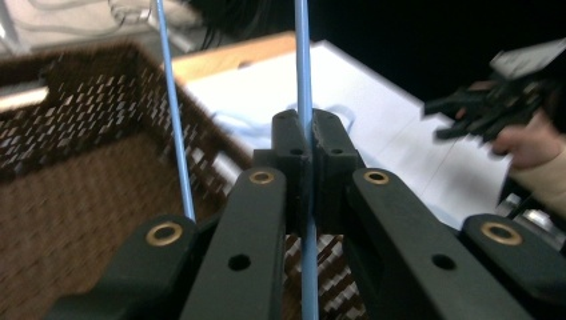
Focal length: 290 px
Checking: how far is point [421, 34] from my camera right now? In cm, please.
100.5 centimetres

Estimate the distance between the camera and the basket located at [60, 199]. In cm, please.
28.6 centimetres

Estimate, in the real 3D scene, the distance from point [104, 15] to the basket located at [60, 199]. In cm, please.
195.8 centimetres

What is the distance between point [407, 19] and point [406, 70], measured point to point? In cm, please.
17.3 centimetres

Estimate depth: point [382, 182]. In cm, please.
7.7 centimetres

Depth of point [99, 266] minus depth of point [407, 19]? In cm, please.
-75.8 centimetres

